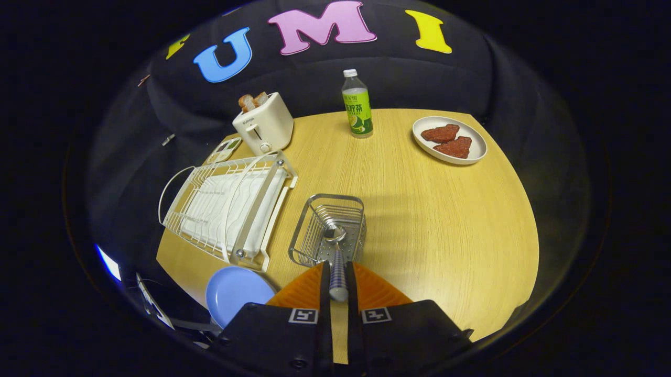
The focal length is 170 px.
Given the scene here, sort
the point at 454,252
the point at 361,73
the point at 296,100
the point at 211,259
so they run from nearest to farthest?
the point at 454,252 → the point at 211,259 → the point at 361,73 → the point at 296,100

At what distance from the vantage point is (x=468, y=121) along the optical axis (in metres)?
0.404

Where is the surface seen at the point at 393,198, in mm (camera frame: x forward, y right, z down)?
(301, 98, 6)

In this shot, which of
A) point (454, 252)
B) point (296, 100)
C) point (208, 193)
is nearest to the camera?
point (454, 252)

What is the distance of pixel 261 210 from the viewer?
13.10 inches

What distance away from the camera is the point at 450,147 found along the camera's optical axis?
327 mm

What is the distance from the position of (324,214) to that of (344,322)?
7.67 inches

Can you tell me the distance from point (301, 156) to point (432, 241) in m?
0.381

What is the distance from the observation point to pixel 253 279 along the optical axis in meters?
0.233

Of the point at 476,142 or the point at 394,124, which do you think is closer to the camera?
the point at 476,142

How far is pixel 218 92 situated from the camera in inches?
19.44

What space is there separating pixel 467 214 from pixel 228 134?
3.477ft

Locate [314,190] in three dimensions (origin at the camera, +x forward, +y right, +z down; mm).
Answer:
(355, -52, -11)

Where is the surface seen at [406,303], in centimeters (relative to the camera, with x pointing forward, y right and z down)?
(6.7, 3.4, 6.4)

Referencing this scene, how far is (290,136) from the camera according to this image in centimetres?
48.5

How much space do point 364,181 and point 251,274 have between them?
29.1cm

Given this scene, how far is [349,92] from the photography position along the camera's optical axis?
1.060 ft

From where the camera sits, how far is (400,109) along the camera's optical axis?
51.5cm

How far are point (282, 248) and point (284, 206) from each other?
10.5cm

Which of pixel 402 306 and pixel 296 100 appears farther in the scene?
pixel 296 100

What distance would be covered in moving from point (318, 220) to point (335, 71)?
593 mm

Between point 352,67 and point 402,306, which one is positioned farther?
point 352,67

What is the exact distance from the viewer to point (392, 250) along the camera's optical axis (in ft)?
0.786
